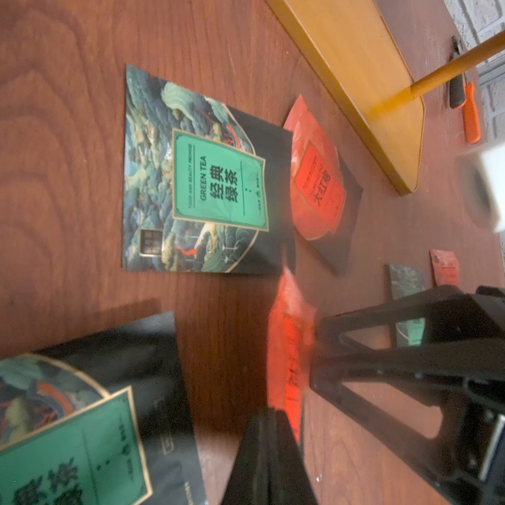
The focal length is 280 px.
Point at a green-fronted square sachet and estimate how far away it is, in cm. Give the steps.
Pixel: (220, 193)
Endpoints: (214, 222), (225, 145)
Span in pixels = √((225 - 214)² + (222 - 145)²) = 78 px
True span ≈ 3.8 cm
Distance from the camera = focal length · true span / span in pixels = 280 · 3.8 / 78 = 13.6 cm
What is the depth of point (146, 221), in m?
0.113
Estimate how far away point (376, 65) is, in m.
0.258
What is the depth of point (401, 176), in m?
0.266
